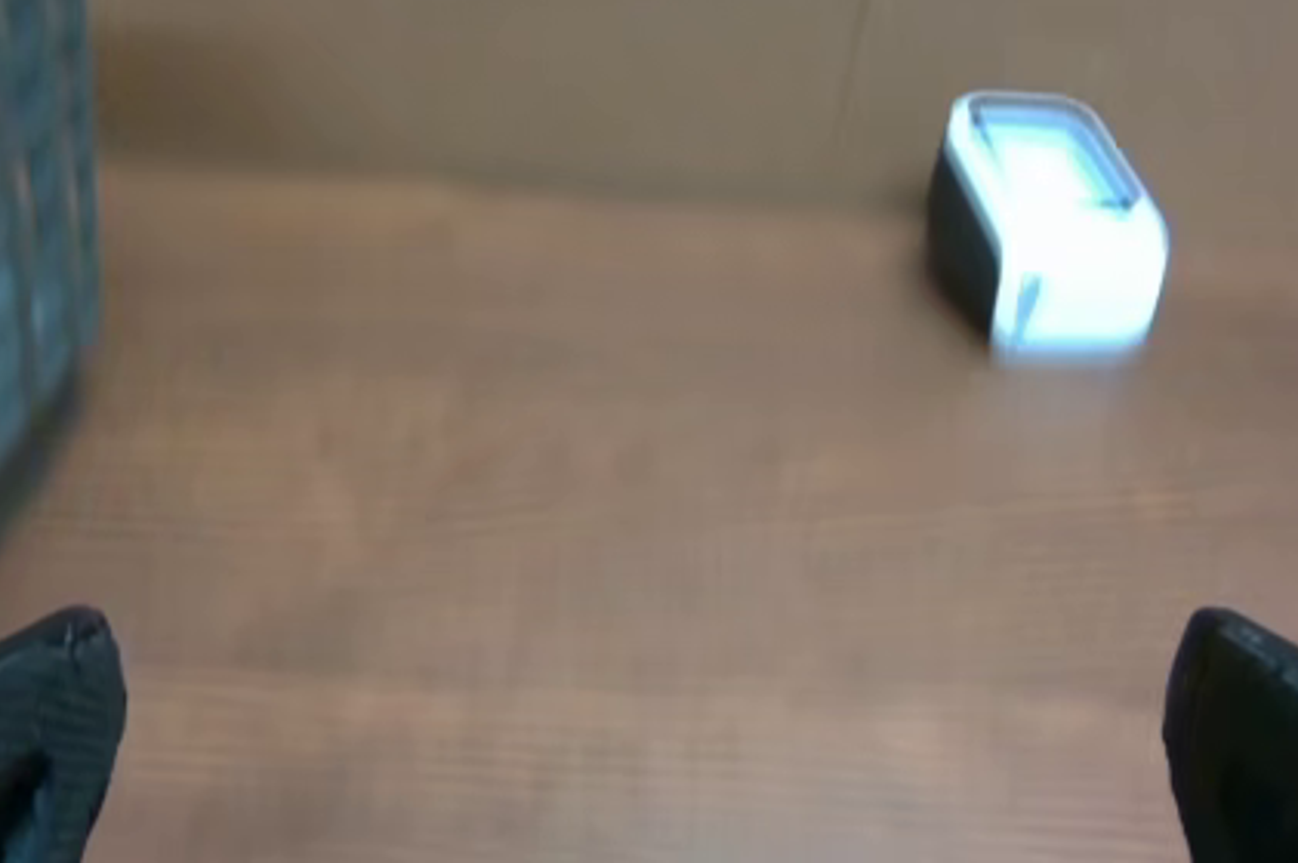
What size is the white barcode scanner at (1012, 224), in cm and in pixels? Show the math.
Real span: about 11.4 cm
Edges: (929, 224), (1163, 224)
Span in pixels = 1163 - 929 = 234 px
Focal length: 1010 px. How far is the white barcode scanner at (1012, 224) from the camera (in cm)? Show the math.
Depth = focal length * real span / span in pixels = 1010 * 11.4 / 234 = 49.2 cm
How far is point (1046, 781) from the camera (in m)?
0.287
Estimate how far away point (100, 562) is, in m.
0.326
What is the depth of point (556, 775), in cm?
27.4
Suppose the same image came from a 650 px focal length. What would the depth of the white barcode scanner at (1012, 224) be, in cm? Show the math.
Depth = focal length * real span / span in pixels = 650 * 11.4 / 234 = 31.7 cm
